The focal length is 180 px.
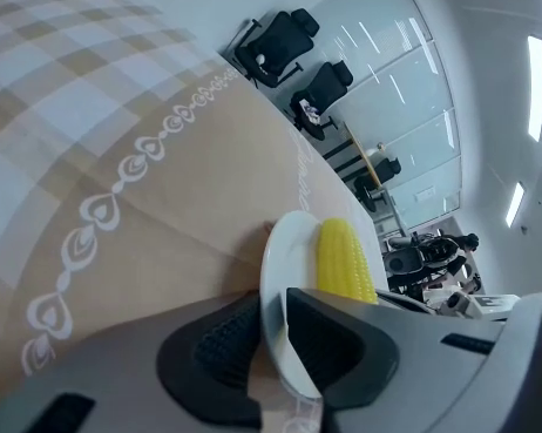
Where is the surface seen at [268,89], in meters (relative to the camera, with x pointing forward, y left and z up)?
(1.919, 0.039, 1.590)

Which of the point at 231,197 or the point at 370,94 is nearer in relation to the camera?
the point at 231,197

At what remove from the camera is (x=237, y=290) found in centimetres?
10.7

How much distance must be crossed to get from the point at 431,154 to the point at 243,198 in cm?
370.6

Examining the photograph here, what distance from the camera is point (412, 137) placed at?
2193mm

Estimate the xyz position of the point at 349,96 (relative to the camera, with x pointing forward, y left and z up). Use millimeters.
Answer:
(1912, -1020, 1552)

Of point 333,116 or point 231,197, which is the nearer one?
point 231,197

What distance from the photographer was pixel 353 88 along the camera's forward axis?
1.822 metres

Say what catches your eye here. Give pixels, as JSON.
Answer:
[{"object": "corn", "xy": [343, 261]}, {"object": "white plate", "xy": [286, 256]}]

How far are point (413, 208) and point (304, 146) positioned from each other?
4.456 metres

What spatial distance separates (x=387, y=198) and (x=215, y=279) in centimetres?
354.6

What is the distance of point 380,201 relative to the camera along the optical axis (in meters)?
3.094

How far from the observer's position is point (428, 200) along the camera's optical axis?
3165mm

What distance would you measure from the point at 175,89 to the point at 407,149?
3.377 meters

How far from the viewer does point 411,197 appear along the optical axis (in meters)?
3.172

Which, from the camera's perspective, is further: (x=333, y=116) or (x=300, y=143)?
(x=333, y=116)

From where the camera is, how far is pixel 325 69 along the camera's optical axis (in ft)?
5.160

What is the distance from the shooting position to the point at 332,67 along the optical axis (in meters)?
1.574
